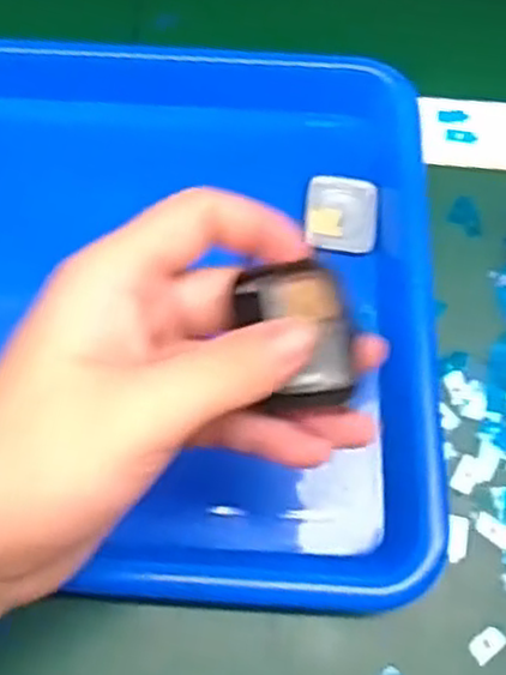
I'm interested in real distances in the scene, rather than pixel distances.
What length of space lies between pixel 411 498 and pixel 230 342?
13.5 cm

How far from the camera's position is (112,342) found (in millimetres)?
232

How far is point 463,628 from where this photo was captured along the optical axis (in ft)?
1.13

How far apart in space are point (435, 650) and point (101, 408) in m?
0.19

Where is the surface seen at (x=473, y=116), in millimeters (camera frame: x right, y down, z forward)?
(113, -116, 423)

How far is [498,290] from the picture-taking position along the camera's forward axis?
1.293 feet

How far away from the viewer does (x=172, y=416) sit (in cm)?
22.3

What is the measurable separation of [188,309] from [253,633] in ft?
0.49

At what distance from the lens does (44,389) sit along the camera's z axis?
0.722 feet

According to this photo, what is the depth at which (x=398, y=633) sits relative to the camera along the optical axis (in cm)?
34.3

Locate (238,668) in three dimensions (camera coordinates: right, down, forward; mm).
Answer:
(-7, 124, 340)

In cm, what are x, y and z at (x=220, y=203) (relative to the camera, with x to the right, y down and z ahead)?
(-1.0, -4.2, 25.2)

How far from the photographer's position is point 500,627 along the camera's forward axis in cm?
34.5

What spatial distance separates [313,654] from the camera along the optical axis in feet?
1.12

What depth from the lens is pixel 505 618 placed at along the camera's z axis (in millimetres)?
346
